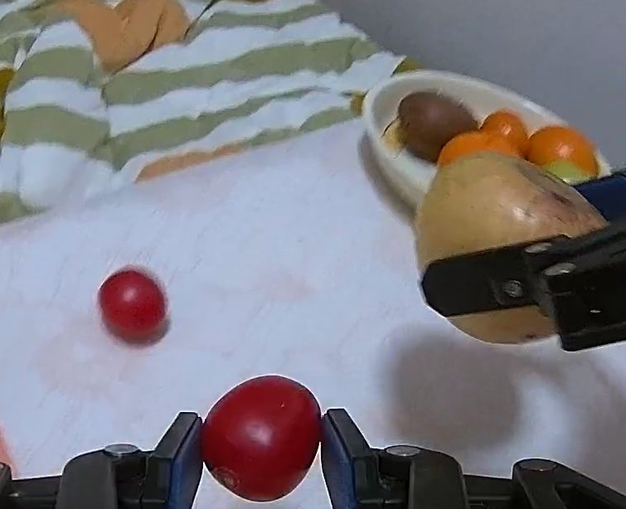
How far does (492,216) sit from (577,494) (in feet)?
0.36

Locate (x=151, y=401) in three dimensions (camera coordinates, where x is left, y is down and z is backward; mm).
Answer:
(69, 63, -255)

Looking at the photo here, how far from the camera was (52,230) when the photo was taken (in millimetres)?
314

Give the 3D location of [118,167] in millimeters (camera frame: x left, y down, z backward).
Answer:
(212, -96, -652)

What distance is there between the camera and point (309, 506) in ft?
0.77

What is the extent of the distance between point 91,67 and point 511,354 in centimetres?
64.5

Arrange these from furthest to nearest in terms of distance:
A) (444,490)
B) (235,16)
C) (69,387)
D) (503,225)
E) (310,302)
(235,16) > (310,302) > (69,387) > (503,225) > (444,490)

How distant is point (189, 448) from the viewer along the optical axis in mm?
127

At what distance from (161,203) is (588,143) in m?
0.30

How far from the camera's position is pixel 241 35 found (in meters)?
0.93

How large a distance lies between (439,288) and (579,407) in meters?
0.17

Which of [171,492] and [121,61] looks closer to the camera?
[171,492]

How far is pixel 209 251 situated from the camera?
1.073 feet

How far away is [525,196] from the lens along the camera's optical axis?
0.19 meters

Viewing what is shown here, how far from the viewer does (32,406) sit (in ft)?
0.78

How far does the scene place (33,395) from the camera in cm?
24.2

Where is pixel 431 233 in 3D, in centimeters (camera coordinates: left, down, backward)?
(-3.9, -0.7, -20.1)

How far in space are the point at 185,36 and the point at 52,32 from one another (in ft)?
0.74

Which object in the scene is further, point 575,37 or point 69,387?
point 575,37

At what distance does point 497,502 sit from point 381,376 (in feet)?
0.64

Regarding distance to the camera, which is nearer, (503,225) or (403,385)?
(503,225)

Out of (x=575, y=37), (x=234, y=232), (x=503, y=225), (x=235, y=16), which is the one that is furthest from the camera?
(x=235, y=16)

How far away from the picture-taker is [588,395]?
311mm
